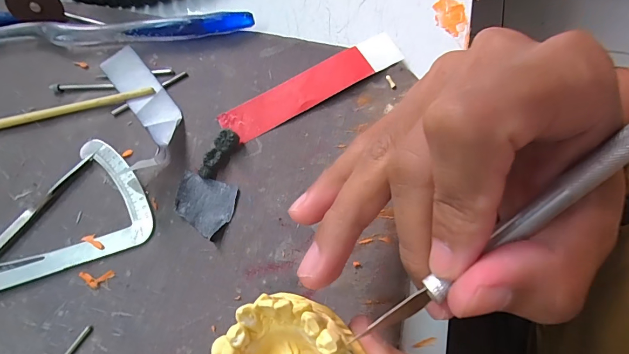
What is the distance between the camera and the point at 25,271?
16.2cm

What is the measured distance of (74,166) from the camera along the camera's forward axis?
178 mm

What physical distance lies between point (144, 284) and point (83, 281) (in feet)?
0.09

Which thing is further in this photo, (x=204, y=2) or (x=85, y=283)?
(x=204, y=2)

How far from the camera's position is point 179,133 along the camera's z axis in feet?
0.61

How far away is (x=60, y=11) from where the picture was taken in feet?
0.67

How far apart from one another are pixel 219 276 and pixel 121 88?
11.5 cm

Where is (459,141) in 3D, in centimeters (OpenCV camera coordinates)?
(3.3, -0.8, 8.1)

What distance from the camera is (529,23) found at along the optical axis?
1.15m

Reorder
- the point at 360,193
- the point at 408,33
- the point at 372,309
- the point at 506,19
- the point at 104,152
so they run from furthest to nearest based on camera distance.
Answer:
the point at 506,19
the point at 408,33
the point at 104,152
the point at 372,309
the point at 360,193

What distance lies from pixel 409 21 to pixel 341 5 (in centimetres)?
4.1

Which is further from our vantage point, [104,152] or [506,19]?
[506,19]

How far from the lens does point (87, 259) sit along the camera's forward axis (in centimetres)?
16.4

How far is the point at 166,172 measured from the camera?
0.18 meters

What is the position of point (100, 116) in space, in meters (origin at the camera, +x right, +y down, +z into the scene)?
(-0.114, -0.032, 0.188)

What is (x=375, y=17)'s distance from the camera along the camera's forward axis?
205 mm

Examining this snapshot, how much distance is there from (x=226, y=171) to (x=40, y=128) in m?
0.10

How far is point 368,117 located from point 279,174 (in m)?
0.06

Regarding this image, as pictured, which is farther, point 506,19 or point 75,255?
point 506,19

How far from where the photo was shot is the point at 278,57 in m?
0.20

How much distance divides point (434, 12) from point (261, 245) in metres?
0.16

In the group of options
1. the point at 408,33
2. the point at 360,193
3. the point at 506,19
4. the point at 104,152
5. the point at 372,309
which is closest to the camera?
the point at 360,193

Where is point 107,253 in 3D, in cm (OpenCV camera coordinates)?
(-9.7, 3.6, 16.5)
